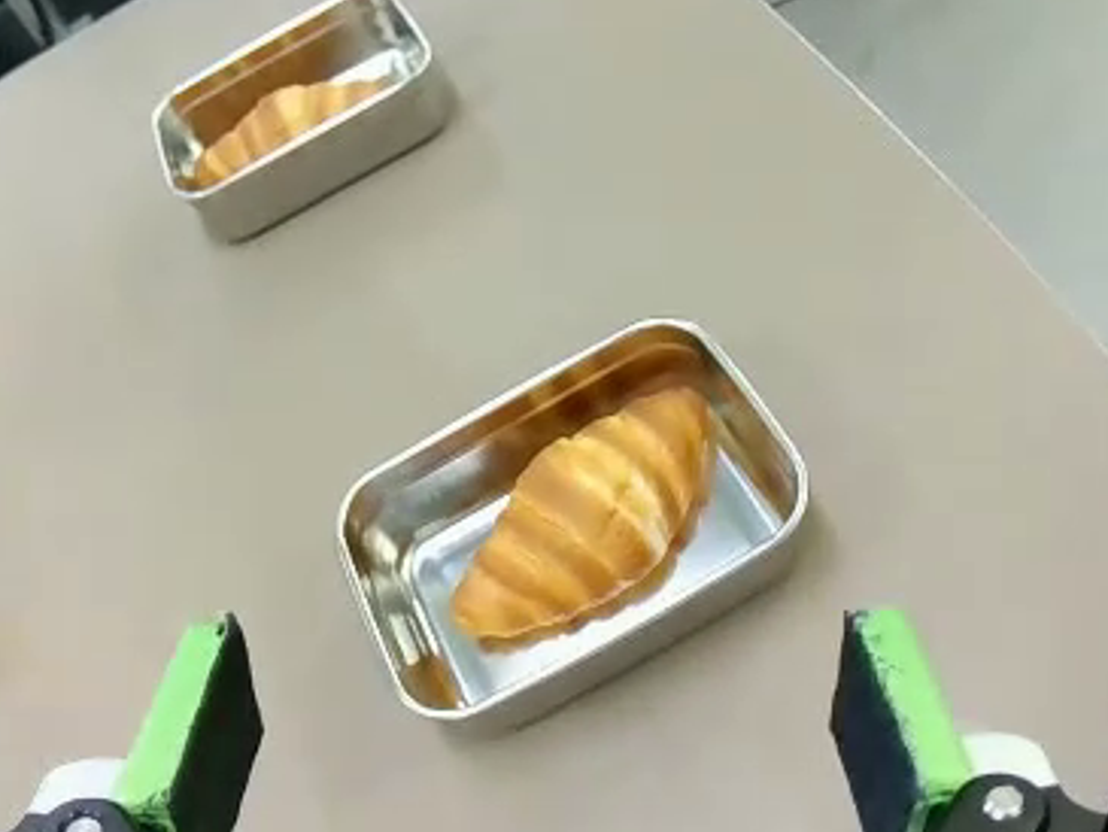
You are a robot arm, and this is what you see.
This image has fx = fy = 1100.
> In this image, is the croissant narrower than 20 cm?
Yep
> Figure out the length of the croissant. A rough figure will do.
14 cm
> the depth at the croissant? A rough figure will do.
45 cm
